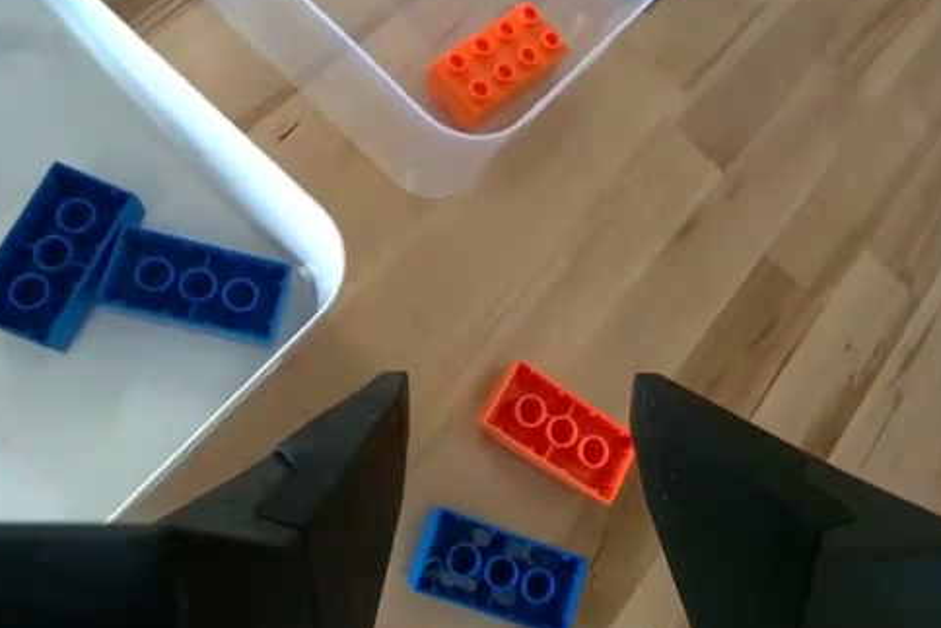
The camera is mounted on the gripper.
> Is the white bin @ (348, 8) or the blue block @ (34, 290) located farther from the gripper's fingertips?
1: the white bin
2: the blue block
1
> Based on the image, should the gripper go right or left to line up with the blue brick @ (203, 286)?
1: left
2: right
1
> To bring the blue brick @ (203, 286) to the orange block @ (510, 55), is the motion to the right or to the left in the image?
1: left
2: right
2
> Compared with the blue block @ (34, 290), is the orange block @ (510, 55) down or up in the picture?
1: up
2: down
1
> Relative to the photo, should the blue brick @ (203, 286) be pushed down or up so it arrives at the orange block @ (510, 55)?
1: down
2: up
2
